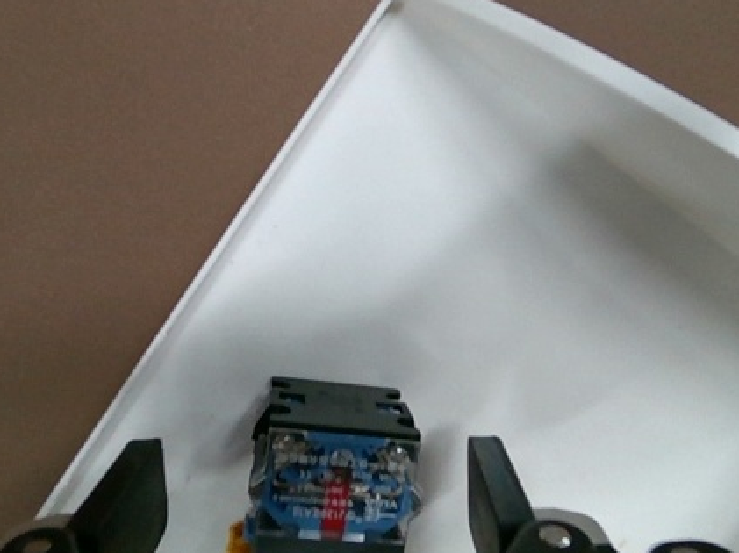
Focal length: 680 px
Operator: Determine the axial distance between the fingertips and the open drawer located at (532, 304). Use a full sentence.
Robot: To be level with the open drawer located at (532, 304), the gripper must still advance 1.7 cm.
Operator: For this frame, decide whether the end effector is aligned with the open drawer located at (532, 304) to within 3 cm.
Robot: no
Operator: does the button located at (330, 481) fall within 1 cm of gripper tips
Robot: no
